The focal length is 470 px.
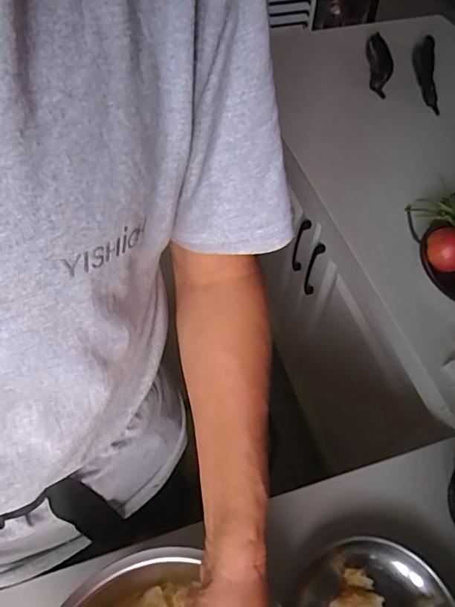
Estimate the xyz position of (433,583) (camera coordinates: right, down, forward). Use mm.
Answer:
(197, 267, 444)

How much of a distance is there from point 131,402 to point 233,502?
11.1 centimetres

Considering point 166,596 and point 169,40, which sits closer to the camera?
point 169,40

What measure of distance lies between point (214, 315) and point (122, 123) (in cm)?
18.8

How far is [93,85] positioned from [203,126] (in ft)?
0.24

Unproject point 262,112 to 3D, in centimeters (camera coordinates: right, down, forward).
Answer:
(1.9, -10.7, 26.1)

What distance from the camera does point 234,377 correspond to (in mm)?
358

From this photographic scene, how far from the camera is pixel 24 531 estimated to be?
34.1 cm

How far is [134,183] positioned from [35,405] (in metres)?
0.15

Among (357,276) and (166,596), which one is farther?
(357,276)

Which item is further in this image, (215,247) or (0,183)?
(215,247)

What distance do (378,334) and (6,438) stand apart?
596 millimetres

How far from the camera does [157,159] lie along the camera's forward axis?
0.24 m

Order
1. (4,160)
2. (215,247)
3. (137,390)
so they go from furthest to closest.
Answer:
(137,390), (215,247), (4,160)

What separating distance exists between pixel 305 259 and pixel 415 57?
490 mm

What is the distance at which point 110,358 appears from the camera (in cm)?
29.2

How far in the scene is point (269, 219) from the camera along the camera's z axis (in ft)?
1.03

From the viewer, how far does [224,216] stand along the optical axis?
313 mm

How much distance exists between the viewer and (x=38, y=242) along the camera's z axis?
0.20m

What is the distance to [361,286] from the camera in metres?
0.70

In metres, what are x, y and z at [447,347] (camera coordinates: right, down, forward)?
(0.291, 0.058, 0.613)

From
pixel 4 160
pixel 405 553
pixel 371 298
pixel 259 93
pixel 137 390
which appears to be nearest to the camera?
pixel 4 160

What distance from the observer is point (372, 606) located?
0.43 m
